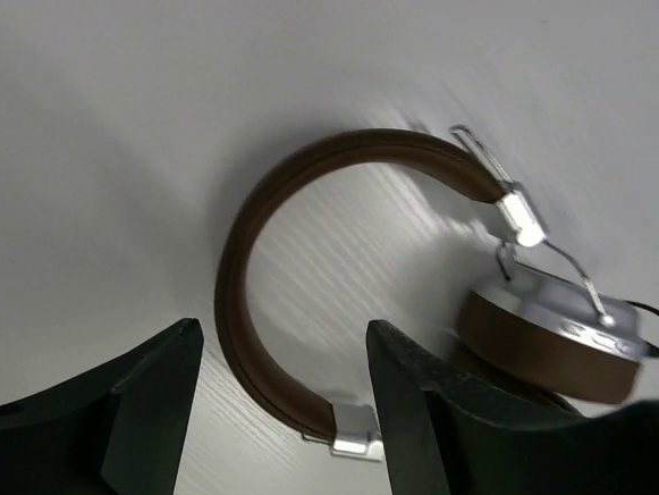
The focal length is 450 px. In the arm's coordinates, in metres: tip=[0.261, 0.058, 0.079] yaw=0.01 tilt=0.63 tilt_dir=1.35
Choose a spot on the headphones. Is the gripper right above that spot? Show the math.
Headphones: pixel (539, 334)
Spot straight below the gripper: (264, 274)
Error right in the picture ≈ 0.109 m
Error up in the picture ≈ -0.016 m
Picture right, in the arm's axes = (cos(yaw), sin(yaw)) = (cos(0.01), sin(0.01)) = (1.000, 0.010)
Picture up, in the arm's axes = (-sin(yaw), cos(yaw)) = (-0.010, 1.000)
Move = error right × picture right + error up × picture up = 0.109 × (1.000, 0.010) + (-0.016) × (-0.010, 1.000) = (0.109, -0.015) m
New position = tip + move = (0.261, 0.058) + (0.109, -0.015) = (0.370, 0.043) m
Distance to move = √(0.109² + (-0.015)²) = 0.110 m
Lined up (within 0.02 m)? 0.110 ≥ 0.02, so no
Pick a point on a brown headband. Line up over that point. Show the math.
Brown headband: pixel (281, 396)
Spot straight below the gripper: (264, 274)
Error right in the picture ≈ 0.004 m
Error up in the picture ≈ -0.052 m
Picture right, in the arm's axes = (cos(yaw), sin(yaw)) = (cos(0.01), sin(0.01)) = (1.000, 0.010)
Picture up, in the arm's axes = (-sin(yaw), cos(yaw)) = (-0.010, 1.000)
Move = error right × picture right + error up × picture up = 0.004 × (1.000, 0.010) + (-0.052) × (-0.010, 1.000) = (0.005, -0.052) m
New position = tip + move = (0.261, 0.058) + (0.005, -0.052) = (0.266, 0.006) m
Distance to move = √(0.005² + (-0.052)²) = 0.052 m
Lined up already (within 0.02 m)? 0.052 ≥ 0.02, so no
